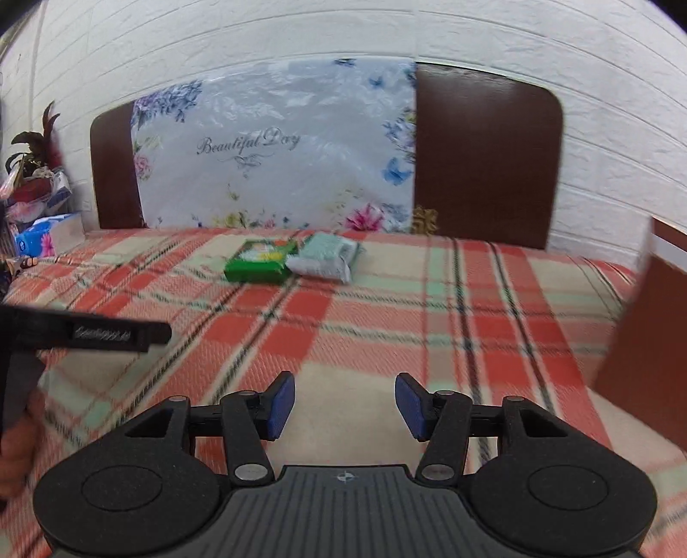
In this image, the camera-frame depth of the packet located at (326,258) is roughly 272 millimetres.
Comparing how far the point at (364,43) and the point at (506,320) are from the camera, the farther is the point at (364,43).
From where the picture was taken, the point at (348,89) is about 336 millimetres away.
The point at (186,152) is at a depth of 403 millimetres.
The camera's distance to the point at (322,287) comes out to 275 millimetres.
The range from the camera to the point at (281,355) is 200 millimetres.
